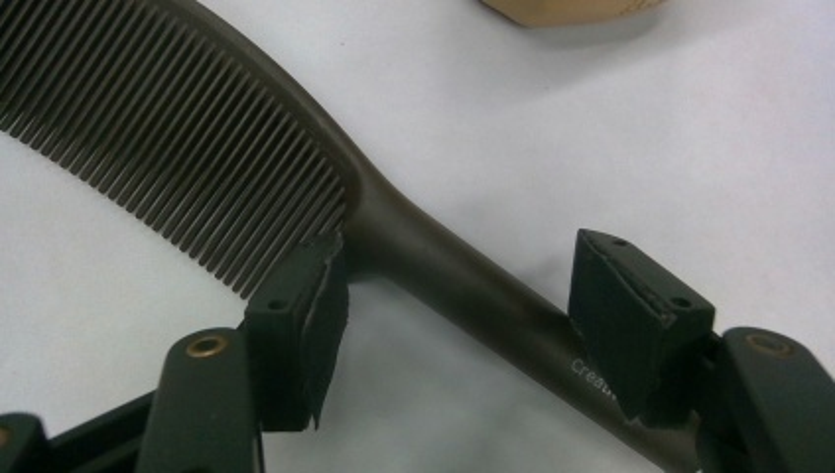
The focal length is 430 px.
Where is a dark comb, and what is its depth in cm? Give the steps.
Position in the image: (130, 101)
Edges: (112, 197), (216, 47)
Span in pixels = √((216 − 112)² + (197 − 47)²) = 183 px
True span ≈ 4.6 cm
Depth = focal length × true span / span in pixels = 430 × 4.6 / 183 = 10.8 cm
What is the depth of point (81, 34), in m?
0.105
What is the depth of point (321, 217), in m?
0.105
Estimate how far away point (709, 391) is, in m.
0.065
